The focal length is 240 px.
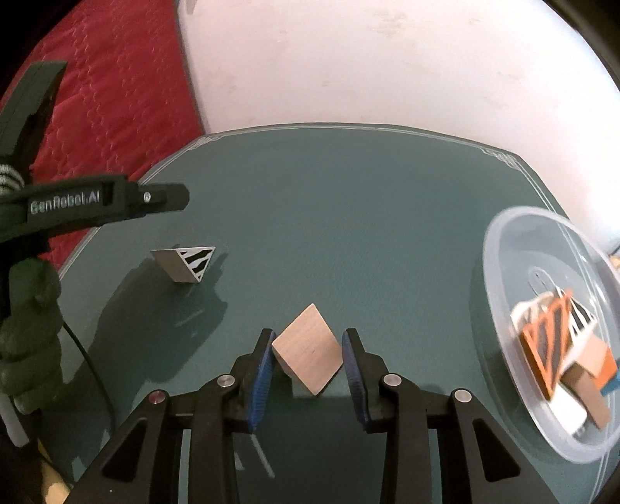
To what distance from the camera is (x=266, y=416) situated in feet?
0.361

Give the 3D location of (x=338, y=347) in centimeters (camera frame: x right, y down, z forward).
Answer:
(1.5, 4.0, 12.4)

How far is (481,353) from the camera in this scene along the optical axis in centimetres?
11.5

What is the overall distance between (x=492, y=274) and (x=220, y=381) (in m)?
0.149

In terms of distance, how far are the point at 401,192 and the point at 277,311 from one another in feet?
0.584

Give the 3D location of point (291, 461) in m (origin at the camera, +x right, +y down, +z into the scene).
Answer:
(-0.010, 0.096, 0.093)

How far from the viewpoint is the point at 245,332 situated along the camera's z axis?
14.6cm

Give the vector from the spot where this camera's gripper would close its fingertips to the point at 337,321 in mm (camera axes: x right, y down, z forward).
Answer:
(15, -6, 15)

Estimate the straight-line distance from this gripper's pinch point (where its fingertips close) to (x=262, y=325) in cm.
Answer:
3.8

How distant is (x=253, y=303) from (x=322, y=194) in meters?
0.139

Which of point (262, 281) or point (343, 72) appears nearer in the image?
point (262, 281)

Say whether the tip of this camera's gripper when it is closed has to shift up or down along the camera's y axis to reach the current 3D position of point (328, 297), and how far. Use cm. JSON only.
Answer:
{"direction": "up", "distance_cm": 2.0}

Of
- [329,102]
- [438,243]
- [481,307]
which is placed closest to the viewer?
[481,307]

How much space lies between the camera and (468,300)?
14.0 centimetres

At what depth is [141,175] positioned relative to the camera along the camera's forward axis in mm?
393

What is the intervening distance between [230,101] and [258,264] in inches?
21.65

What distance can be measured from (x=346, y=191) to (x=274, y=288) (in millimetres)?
135

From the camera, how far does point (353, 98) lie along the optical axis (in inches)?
15.42

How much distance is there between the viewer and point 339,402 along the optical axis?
11.3 cm

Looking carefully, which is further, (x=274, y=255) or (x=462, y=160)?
(x=462, y=160)

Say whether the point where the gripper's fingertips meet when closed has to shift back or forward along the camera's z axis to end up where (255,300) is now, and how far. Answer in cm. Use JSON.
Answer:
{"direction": "forward", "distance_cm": 3.3}

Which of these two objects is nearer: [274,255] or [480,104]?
[274,255]

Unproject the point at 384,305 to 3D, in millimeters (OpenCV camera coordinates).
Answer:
(47, 21, 148)

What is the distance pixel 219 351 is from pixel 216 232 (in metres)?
0.126

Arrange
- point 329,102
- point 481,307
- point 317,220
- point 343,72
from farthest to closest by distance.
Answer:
1. point 329,102
2. point 343,72
3. point 317,220
4. point 481,307

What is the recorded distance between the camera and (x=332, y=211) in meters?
0.218

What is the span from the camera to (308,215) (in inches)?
8.54
